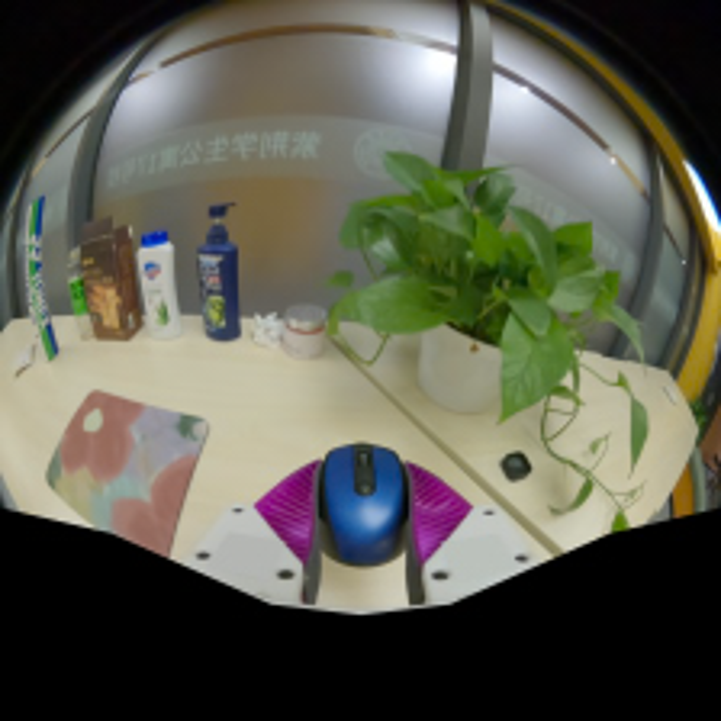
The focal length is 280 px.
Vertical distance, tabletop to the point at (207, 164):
0.328 metres
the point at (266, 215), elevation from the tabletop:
0.200 metres
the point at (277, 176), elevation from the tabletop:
0.290 metres
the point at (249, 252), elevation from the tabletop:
0.115 metres
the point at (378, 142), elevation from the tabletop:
0.390 metres
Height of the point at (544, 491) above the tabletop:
0.000 metres
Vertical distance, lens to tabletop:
0.272 metres
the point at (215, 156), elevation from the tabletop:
0.347 metres
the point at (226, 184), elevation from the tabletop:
0.274 metres
